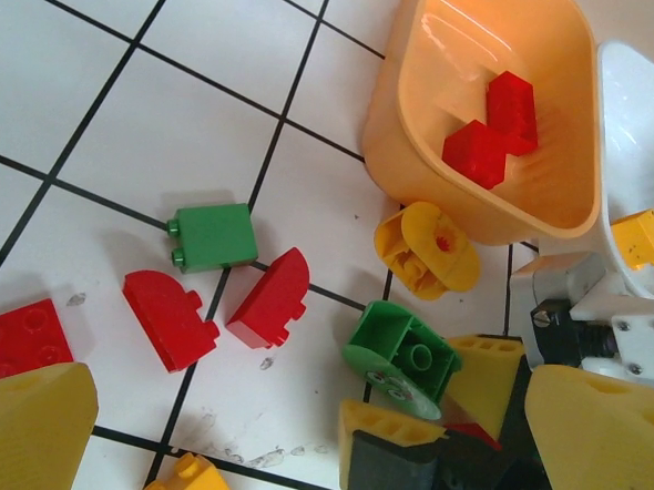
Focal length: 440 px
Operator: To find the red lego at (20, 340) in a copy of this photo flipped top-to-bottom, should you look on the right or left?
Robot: left
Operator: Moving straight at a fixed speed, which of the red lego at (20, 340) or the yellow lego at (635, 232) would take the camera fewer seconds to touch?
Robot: the red lego
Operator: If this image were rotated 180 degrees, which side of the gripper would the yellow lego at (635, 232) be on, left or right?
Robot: left
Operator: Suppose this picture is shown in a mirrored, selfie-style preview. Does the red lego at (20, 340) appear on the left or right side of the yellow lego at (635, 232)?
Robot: right
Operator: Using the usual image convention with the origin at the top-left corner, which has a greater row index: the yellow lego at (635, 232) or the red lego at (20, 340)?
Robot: the red lego
